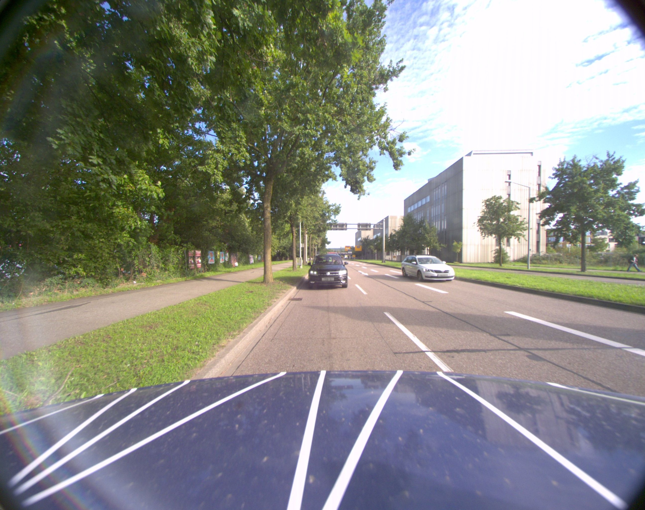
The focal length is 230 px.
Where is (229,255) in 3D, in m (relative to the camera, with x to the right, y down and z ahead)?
(-10.36, -0.24, 24.79)

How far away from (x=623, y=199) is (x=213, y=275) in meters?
34.4

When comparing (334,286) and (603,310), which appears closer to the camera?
(603,310)

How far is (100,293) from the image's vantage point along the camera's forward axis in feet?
25.9

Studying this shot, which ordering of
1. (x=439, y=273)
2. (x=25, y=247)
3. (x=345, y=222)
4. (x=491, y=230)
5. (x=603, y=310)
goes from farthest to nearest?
(x=345, y=222) → (x=491, y=230) → (x=439, y=273) → (x=25, y=247) → (x=603, y=310)

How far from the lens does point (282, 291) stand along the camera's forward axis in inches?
375

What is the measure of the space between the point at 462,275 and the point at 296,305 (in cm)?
1120

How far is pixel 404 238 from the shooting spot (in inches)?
2335

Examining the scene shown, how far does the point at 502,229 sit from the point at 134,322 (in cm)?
3533

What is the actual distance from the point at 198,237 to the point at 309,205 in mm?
9973

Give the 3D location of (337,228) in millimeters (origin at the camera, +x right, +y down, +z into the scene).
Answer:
(2145, -4645, 36360)

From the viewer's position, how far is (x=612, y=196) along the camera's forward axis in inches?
789

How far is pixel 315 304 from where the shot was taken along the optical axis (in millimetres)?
7858

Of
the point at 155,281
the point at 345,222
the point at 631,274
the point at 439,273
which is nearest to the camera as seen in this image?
the point at 155,281

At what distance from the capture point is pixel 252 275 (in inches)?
685

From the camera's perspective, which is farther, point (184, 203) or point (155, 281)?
point (184, 203)

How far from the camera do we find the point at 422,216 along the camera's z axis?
6091cm

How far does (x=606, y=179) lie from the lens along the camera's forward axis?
62.6ft

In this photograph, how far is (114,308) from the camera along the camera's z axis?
21.3 feet

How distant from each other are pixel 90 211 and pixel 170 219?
16.3ft

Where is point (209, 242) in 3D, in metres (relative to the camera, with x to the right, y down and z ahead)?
(-8.28, -1.06, 16.43)

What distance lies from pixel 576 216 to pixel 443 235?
40.2m

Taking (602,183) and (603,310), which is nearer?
(603,310)
